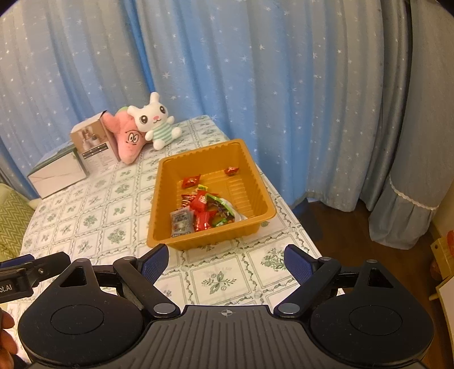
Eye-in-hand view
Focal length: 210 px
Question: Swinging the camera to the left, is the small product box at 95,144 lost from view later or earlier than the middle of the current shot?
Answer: later

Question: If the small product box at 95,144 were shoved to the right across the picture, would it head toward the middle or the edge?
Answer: the middle

